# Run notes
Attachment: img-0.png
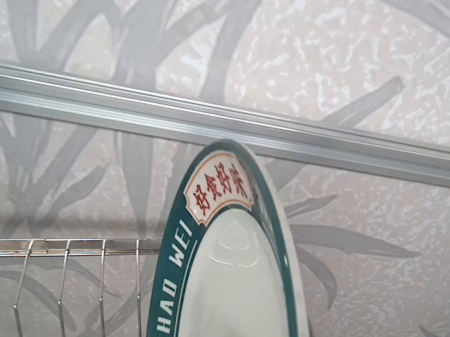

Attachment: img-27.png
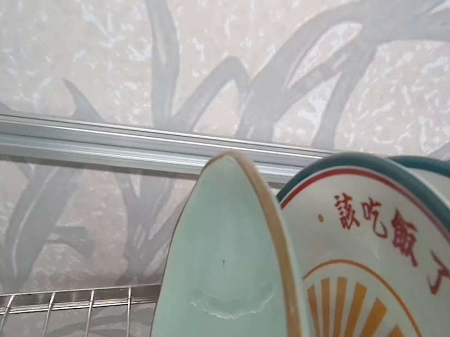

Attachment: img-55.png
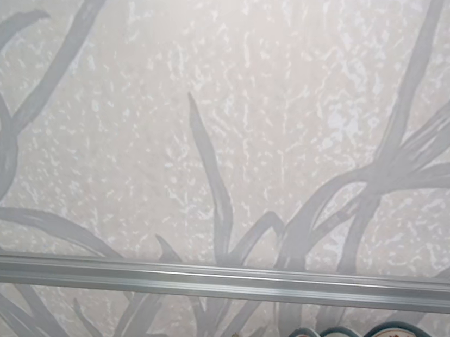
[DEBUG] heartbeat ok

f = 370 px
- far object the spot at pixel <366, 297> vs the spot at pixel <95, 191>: The spot at pixel <95, 191>
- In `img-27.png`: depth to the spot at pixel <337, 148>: 0.38 metres
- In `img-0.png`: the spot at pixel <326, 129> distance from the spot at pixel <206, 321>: 0.23 metres
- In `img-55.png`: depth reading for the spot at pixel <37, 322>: 0.55 metres
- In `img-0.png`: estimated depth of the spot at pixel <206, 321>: 0.20 metres
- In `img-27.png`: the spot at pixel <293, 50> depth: 0.35 metres
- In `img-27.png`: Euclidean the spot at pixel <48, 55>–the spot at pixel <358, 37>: 0.28 metres
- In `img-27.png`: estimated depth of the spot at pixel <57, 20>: 0.35 metres
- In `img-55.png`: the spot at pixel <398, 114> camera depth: 0.41 metres
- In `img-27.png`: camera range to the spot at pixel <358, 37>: 0.35 metres
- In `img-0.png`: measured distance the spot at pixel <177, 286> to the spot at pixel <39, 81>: 0.22 metres
